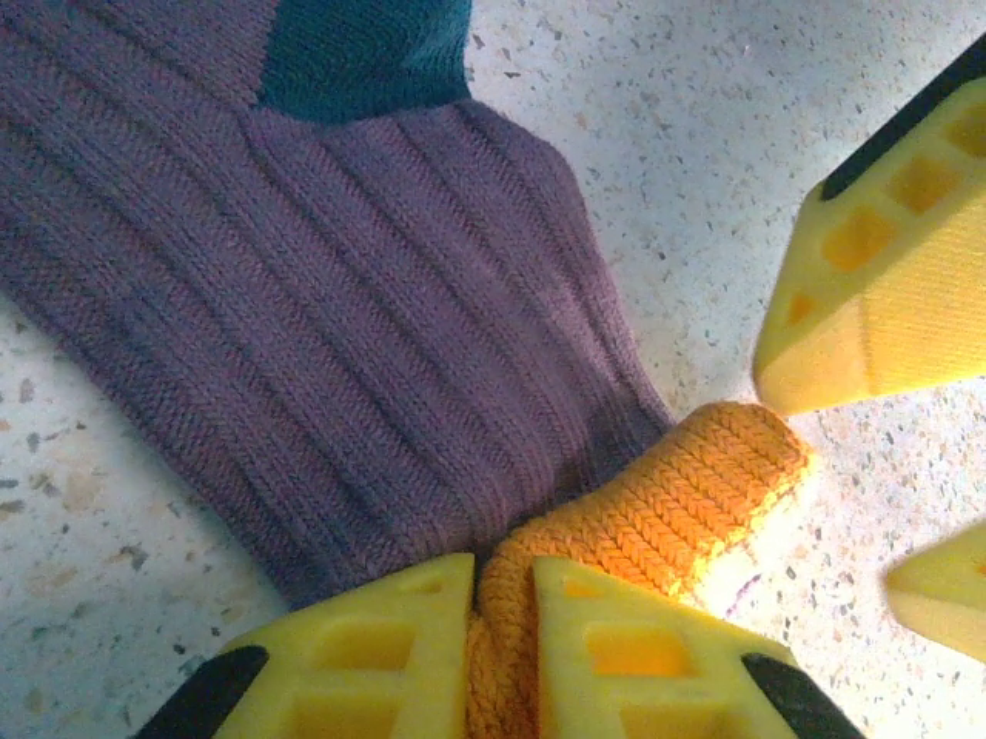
Project the fingertip-to-navy-toed sock vector onto the approach axis: how long is it? (Unit: cm) Roughly is fine.
Answer: 2cm.
which direction should the robot hand go, and how much, to face the navy-toed sock straight on
(Unit: cm) Roughly is fine.
Answer: 3cm to the left / 4cm up.
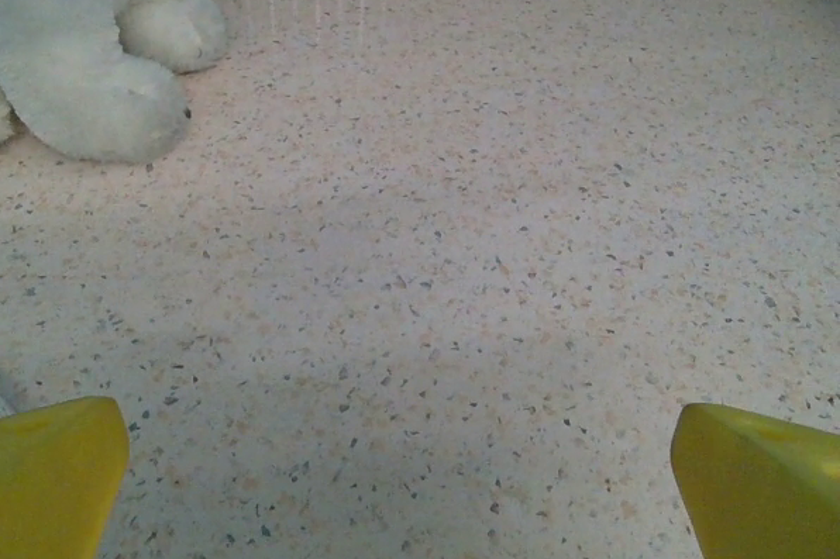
Project the fingertip-to-toy vector onto the approach axis: how long is it? (Unit: cm) Roughly is fine.
Answer: 14cm.
which direction should the robot hand go, and how much, to face the toy straight on
(Unit: cm) Roughly is fine.
Answer: 13cm to the left / 4cm up.
